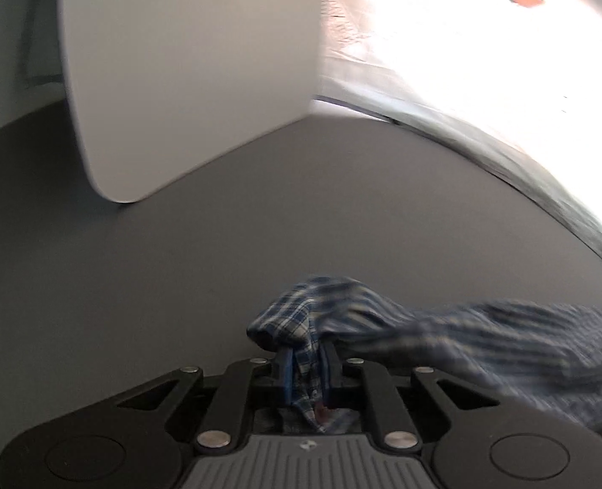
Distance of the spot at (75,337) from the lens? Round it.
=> about 15 cm
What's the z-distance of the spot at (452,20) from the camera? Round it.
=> about 40 cm
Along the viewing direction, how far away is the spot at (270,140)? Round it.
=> about 38 cm
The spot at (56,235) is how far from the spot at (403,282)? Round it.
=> about 29 cm
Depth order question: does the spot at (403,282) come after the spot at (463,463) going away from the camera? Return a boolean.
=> true
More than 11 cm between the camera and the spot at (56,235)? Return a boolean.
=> true
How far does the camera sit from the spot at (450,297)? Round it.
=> about 24 cm
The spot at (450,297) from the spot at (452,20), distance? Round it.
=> about 49 cm
